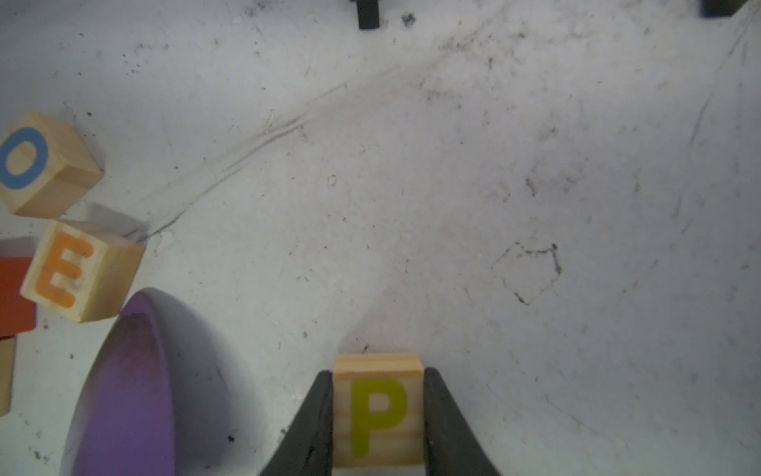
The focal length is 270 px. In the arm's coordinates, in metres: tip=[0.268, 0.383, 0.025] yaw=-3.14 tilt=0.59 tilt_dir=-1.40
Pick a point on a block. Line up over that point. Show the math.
Block: pixel (376, 380)
Where the gripper would land: (377, 386)
Offset right in the image ~ 0.000 m
Offset up in the image ~ 0.005 m
Image right, in the arm's axes = (cos(yaw), sin(yaw)) = (cos(-3.14), sin(-3.14)) = (-1.000, -0.002)
Image up, in the arm's axes = (-sin(yaw), cos(yaw)) = (0.002, -1.000)
Move = offset right * image right + offset up * image up = 0.000 * (-1.000, -0.002) + 0.005 * (0.002, -1.000) = (0.000, -0.005) m
Goal = tip + move = (0.268, 0.383) + (0.000, -0.005) = (0.268, 0.378) m
Distance to move = sqrt(0.000**2 + (-0.005)**2) = 0.005 m
Already lined up (within 0.02 m)? 0.005 < 0.02, so yes
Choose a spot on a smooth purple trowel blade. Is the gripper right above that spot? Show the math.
Smooth purple trowel blade: pixel (120, 442)
Where the gripper would land: (377, 386)
Offset right in the image ~ -0.077 m
Offset up in the image ~ -0.011 m
Image right, in the arm's axes = (cos(yaw), sin(yaw)) = (cos(-3.14), sin(-3.14)) = (-1.000, -0.002)
Image up, in the arm's axes = (-sin(yaw), cos(yaw)) = (0.002, -1.000)
Move = offset right * image right + offset up * image up = -0.077 * (-1.000, -0.002) + (-0.011) * (0.002, -1.000) = (0.077, 0.011) m
Goal = tip + move = (0.268, 0.383) + (0.077, 0.011) = (0.345, 0.394) m
Distance to move = sqrt(0.077**2 + 0.011**2) = 0.078 m
Lined up (within 0.02 m)? 0.078 >= 0.02, so no
